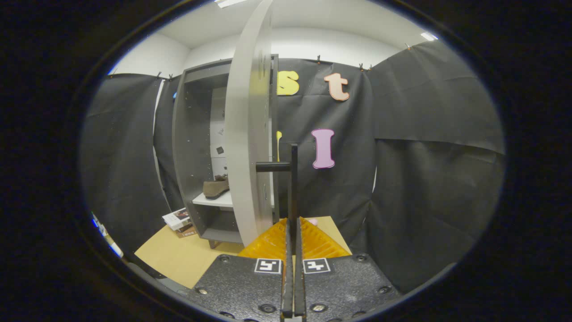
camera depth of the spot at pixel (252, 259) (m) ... 0.06
